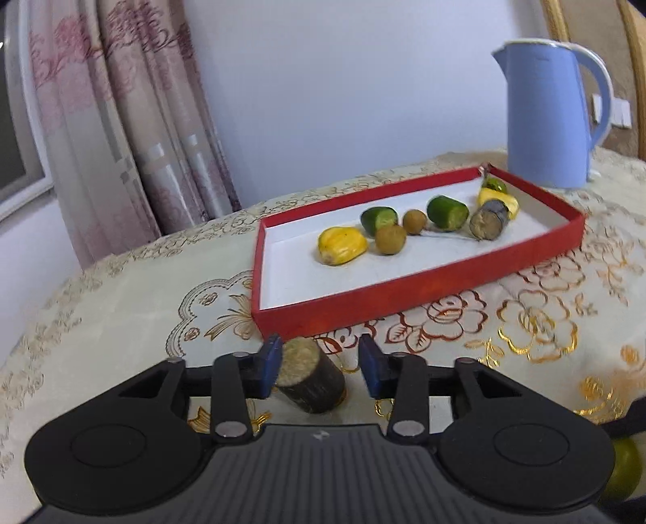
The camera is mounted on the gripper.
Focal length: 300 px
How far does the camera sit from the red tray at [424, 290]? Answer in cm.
20.8cm
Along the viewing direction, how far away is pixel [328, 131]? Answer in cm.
102.0cm
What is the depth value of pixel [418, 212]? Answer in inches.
11.7in
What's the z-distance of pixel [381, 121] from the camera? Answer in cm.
95.4cm
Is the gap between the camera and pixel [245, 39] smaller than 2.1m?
yes
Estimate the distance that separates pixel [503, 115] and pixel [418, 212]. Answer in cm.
87.9cm
